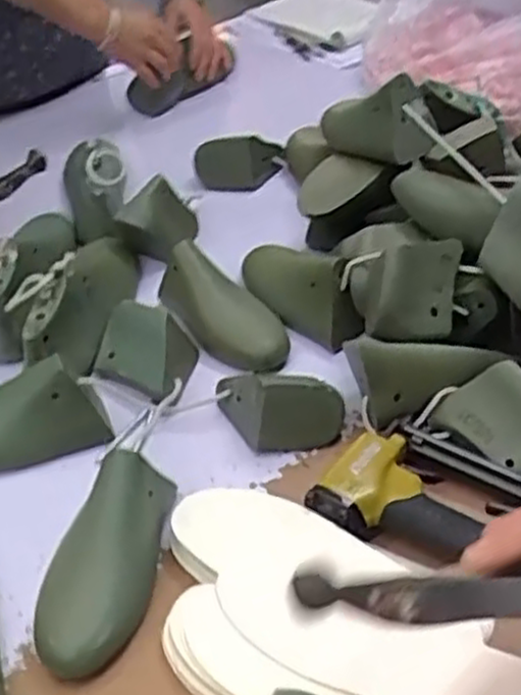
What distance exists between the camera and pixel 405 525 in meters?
0.615

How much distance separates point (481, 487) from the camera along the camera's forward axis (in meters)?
0.652

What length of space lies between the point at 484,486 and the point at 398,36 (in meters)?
0.769

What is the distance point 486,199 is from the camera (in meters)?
0.810

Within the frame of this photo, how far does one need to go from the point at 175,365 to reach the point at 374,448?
0.222 meters

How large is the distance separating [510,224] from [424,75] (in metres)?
0.540

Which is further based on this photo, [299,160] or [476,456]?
[299,160]

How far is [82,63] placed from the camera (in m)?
1.280

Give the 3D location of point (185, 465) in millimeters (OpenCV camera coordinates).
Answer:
(-67, 106, 711)

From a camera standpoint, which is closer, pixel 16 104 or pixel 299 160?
pixel 299 160

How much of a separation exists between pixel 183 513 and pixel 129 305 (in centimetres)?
24.9

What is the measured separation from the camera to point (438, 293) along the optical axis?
0.725 meters

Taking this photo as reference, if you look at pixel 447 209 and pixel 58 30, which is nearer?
pixel 447 209

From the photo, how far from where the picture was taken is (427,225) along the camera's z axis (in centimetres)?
79.7

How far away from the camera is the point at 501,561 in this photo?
388mm

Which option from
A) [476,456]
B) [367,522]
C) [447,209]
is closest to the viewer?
[367,522]

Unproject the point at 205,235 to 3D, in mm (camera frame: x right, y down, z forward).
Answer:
(-69, -139, 1015)

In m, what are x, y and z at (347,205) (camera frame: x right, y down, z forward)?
(0.092, -0.150, 0.866)

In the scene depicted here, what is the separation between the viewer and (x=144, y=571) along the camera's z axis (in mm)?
619

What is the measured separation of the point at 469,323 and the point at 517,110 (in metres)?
0.473

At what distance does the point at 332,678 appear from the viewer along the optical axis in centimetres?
52.7

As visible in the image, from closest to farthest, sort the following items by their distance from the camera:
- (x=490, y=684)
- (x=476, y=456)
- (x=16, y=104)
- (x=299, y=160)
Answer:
1. (x=490, y=684)
2. (x=476, y=456)
3. (x=299, y=160)
4. (x=16, y=104)

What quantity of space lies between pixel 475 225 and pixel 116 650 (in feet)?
1.720
